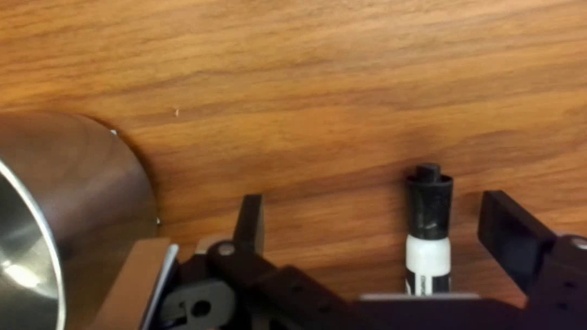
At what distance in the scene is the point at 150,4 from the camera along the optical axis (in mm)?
171

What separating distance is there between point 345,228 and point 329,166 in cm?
2.9

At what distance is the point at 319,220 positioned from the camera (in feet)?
0.595

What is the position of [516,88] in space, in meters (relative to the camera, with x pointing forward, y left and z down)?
(0.161, -0.091, -0.031)

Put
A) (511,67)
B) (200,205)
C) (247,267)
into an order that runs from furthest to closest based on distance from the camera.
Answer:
(200,205) → (511,67) → (247,267)

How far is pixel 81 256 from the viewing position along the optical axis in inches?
4.97

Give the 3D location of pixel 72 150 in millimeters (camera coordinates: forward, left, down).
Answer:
(143, 78, -5)

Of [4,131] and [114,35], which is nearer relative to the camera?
[4,131]

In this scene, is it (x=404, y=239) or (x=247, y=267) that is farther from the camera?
(x=404, y=239)

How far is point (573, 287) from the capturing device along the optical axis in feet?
0.290

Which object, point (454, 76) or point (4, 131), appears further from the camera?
point (454, 76)

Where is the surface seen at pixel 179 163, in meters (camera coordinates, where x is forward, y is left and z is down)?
(0.183, 0.052, -0.001)

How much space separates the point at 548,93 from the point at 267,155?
0.119 metres

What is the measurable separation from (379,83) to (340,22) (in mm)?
30

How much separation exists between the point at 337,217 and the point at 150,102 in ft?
0.320

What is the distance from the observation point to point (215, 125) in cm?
17.8

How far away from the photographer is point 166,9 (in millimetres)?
170

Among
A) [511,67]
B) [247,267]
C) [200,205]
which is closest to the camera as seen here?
[247,267]

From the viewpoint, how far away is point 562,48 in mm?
156

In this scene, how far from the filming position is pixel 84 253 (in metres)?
0.128

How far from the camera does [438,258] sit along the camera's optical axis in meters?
0.160

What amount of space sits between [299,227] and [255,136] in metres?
0.046

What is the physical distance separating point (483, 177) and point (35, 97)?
20.2 cm
